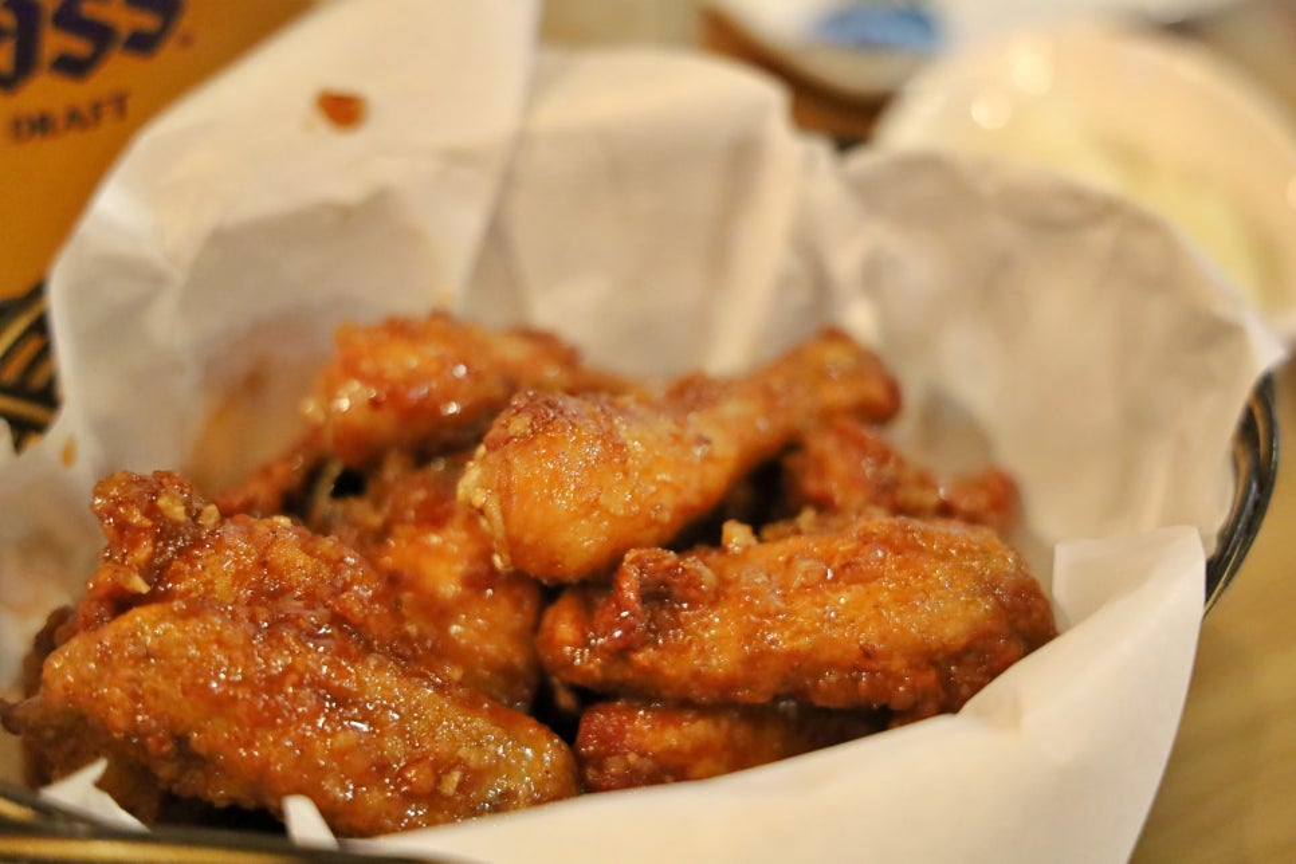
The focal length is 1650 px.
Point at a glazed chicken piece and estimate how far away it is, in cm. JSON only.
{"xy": [808, 617], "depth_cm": 27.3}
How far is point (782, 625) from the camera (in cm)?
27.2
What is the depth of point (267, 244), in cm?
35.1
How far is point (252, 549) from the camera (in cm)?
27.6
